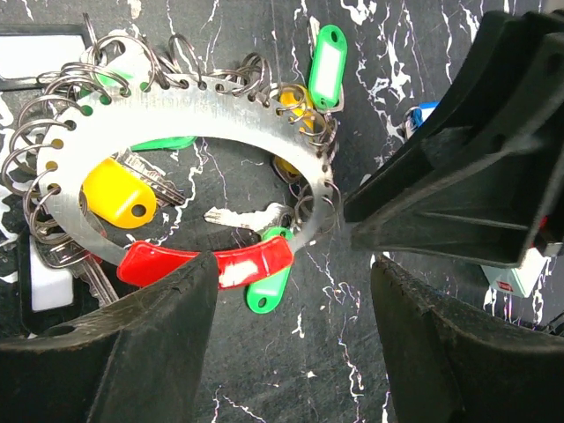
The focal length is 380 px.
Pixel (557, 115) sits 0.133 m from the camera.
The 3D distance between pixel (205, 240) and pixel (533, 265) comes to 0.294 m.
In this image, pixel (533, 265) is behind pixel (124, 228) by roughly 0.159 m.
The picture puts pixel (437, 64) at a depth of 0.276 m.
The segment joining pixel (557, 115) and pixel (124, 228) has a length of 0.175 m.
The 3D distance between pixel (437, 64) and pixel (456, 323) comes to 0.251 m.
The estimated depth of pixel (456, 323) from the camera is 0.077 m.
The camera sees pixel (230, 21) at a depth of 0.187 m.
